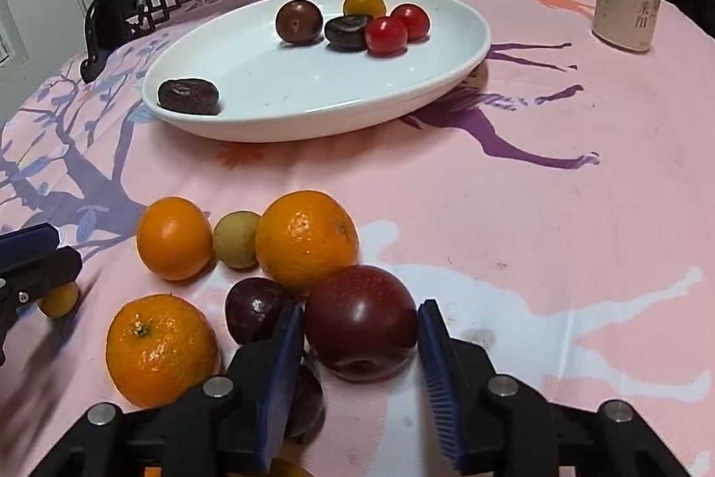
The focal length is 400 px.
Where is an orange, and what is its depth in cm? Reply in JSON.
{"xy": [307, 237], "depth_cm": 13.9}
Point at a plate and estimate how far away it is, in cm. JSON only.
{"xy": [278, 92], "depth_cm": 25.8}
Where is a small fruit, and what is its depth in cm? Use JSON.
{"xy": [175, 237], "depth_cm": 15.4}
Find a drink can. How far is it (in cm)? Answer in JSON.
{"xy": [628, 2], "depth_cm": 25.8}
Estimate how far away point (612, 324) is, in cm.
12.9
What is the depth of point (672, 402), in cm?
10.0
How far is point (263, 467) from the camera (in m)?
0.064
